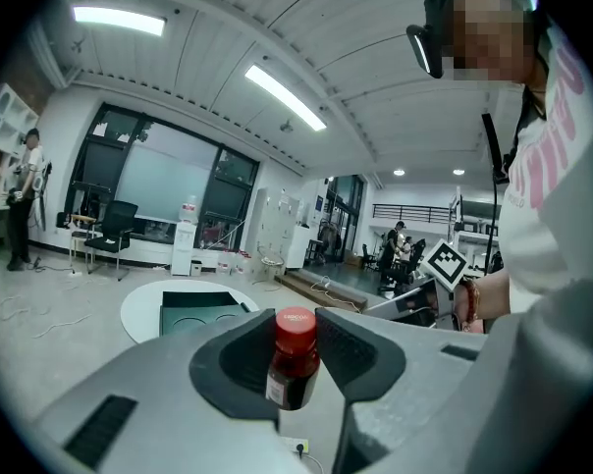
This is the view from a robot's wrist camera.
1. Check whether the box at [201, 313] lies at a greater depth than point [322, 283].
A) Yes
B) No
B
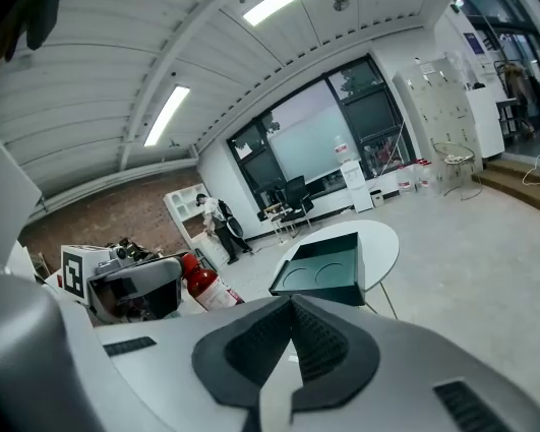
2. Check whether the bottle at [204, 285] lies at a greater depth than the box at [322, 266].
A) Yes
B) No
B
